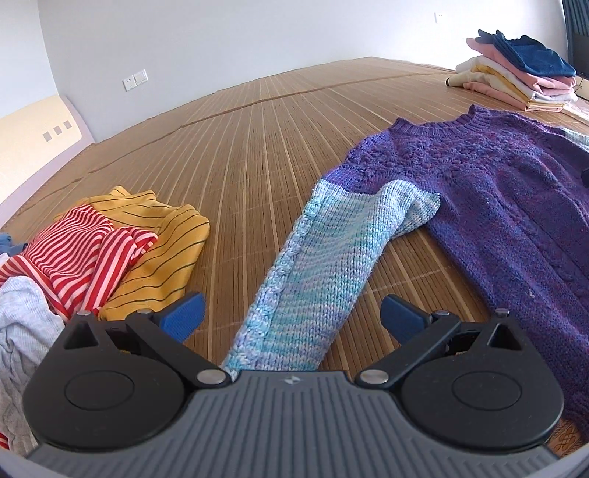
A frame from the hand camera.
Prompt: How far is point (x=191, y=430) located from point (x=213, y=323) in centimetres? Format: JSON
Response: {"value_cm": 14.8}

Prompt: Compare point (x=503, y=107) with point (x=213, y=323): which one is closer to the camera? Format: JSON
Response: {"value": "point (x=213, y=323)"}

Prompt: i need the depth for point (x=483, y=180)
I need it in centimetres. Format: JSON
Response: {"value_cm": 21.1}

Prompt: How far off is point (x=503, y=107) from point (x=393, y=24) in centimetres? Format: JSON
Response: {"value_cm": 147.6}

Prompt: Identify the one closer to the camera: point (x=513, y=231) or point (x=191, y=430). Format: JSON
Response: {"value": "point (x=191, y=430)"}

Prompt: Is point (x=393, y=24) at a shallower depth than point (x=265, y=324)? Format: JSON
Response: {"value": false}

